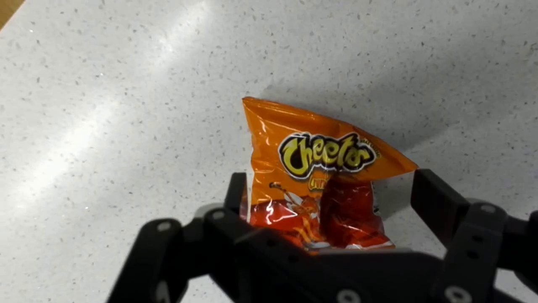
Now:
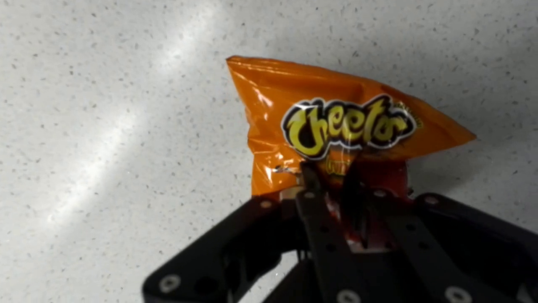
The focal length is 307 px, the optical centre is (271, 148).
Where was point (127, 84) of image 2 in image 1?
[171, 108]
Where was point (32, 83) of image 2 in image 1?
[90, 98]
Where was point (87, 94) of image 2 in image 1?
[136, 112]
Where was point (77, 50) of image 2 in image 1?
[134, 77]
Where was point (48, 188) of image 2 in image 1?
[88, 185]
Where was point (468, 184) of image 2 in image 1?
hidden
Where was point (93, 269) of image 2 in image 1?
[117, 256]
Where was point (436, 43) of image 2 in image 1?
[414, 104]
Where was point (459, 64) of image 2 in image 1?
[429, 121]
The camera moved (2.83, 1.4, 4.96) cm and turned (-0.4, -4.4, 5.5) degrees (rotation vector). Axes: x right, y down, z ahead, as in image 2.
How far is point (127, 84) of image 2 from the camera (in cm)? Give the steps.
Match in image 1: (171, 108)
Lens distortion: small
Corrected for the turn = (171, 108) rotated by (0.4, 4.4, -5.5) degrees = (193, 115)
Disparity in x = 193 - 127 = 66 px
Pixels from centre = 193 - 271 = -78 px
Depth = (focal length * move right - pixels from centre * move ahead) / disparity = (307 * 2.83 - (-78) * 4.96) / 66 = (868.81 - (-386.88)) / 66 = 1255.69 / 66 = 19.0 cm
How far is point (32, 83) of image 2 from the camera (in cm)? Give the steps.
Match in image 1: (90, 98)
Lens distortion: small
Corrected for the turn = (90, 98) rotated by (0.4, 4.4, -5.5) degrees = (116, 114)
Disparity in x = 116 - 32 = 84 px
Pixels from centre = 116 - 271 = -155 px
Depth = (focal length * move right - pixels from centre * move ahead) / disparity = (307 * 2.83 - (-155) * 4.96) / 84 = (868.81 - (-768.8)) / 84 = 1637.61 / 84 = 19.5 cm
